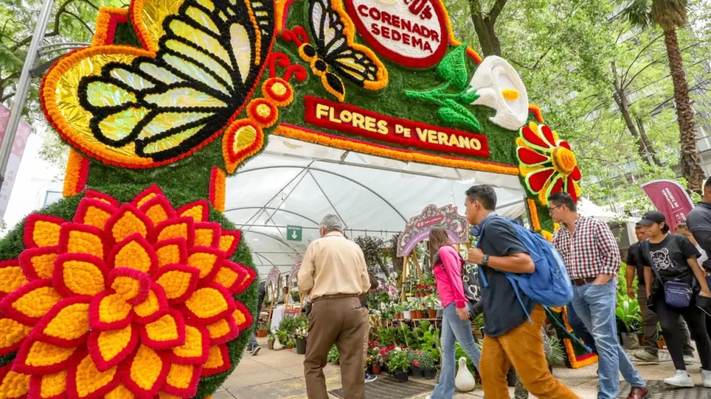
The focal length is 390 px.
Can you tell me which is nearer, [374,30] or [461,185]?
[374,30]

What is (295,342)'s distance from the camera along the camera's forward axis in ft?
25.4

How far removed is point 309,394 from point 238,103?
227 centimetres

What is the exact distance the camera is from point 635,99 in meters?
16.3

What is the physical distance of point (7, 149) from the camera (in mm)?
3549

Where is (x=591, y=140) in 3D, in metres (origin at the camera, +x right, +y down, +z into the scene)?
(7.04, -1.76, 11.68)

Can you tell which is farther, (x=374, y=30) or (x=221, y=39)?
(x=374, y=30)

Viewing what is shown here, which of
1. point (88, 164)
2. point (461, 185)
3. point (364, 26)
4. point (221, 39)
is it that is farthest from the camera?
point (461, 185)

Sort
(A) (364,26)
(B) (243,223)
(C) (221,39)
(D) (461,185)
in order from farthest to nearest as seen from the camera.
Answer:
(B) (243,223) > (D) (461,185) > (A) (364,26) > (C) (221,39)

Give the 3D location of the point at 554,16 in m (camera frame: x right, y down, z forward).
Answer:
(4.69, -4.32, 9.21)

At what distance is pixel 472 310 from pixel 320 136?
2059mm

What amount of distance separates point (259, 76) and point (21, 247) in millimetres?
2015

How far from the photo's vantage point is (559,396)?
81.4 inches

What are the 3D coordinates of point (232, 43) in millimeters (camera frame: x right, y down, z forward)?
(-1017, -1292, 3248)

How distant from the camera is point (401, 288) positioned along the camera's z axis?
20.9 feet

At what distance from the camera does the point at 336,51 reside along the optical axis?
13.0 ft

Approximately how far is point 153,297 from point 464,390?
3.02 m

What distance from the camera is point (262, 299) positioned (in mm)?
7977

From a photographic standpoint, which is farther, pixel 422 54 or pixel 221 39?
pixel 422 54

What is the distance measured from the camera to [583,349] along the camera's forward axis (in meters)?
4.93

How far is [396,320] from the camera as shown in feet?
18.9

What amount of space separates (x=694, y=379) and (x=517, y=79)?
3.86 meters

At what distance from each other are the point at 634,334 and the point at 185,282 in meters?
5.94
